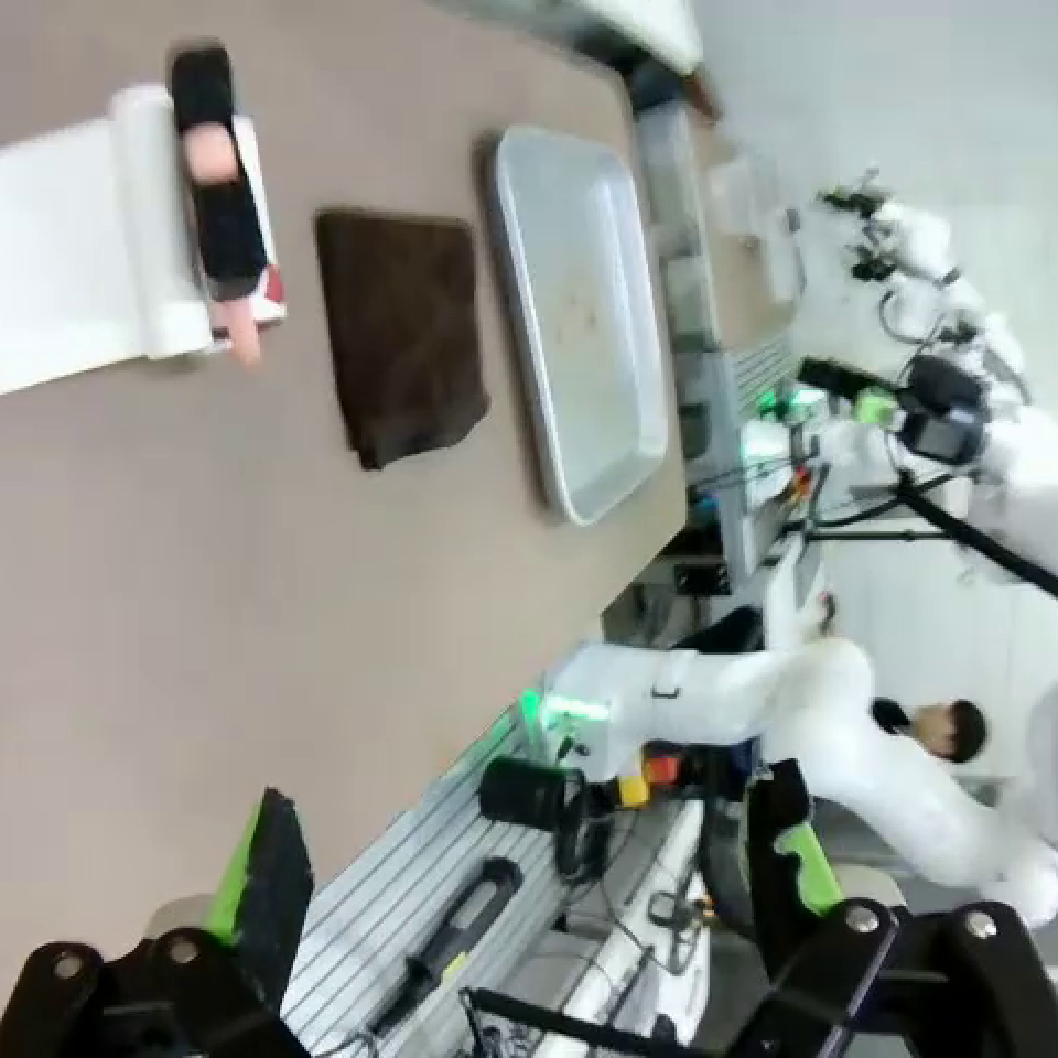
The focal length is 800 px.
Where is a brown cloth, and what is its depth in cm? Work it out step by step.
Location: (400, 274)
Edges: (391, 218), (422, 449)
Apparent size = sqrt((422 - 391)^2 + (449 - 218)^2) = 233 px
True size: about 16.1 cm
Distance = focal length * true size / apparent size = 800 * 16.1 / 233 = 55.3 cm
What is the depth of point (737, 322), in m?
2.162
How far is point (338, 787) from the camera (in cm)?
48.7
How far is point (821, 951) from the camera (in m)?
0.083
